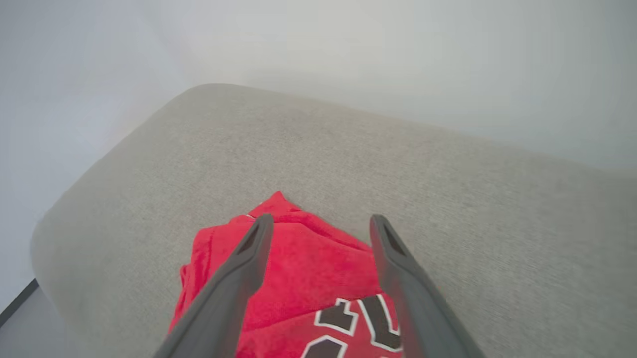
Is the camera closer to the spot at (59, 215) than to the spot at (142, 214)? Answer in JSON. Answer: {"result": false}
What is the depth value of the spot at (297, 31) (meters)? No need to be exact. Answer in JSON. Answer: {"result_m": 0.57}
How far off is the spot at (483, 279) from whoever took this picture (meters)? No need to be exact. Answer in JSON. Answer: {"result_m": 0.22}
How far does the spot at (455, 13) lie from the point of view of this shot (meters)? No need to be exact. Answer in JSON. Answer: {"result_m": 0.39}
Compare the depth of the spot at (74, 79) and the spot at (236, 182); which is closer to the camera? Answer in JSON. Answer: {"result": "spot at (236, 182)"}
